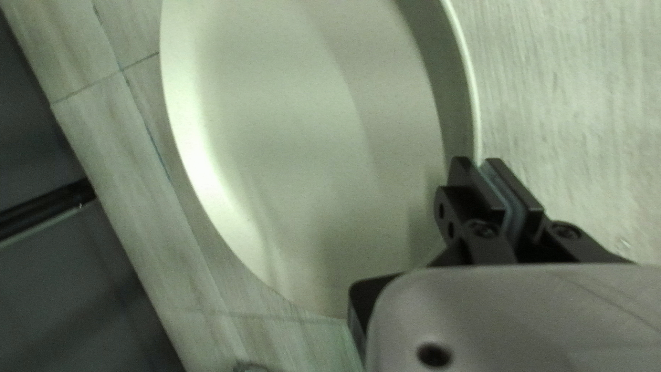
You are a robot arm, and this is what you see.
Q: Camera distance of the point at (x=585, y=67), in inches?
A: 8.5
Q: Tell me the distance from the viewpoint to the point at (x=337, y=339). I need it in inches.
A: 15.7
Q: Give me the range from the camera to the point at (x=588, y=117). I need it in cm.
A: 22.6
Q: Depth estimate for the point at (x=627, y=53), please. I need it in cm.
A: 20.6
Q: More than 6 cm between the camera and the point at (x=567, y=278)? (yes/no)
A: yes
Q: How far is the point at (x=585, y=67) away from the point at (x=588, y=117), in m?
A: 0.030
